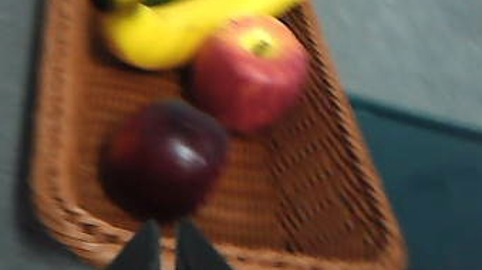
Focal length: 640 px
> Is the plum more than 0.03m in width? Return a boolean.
True
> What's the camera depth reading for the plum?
0.318m
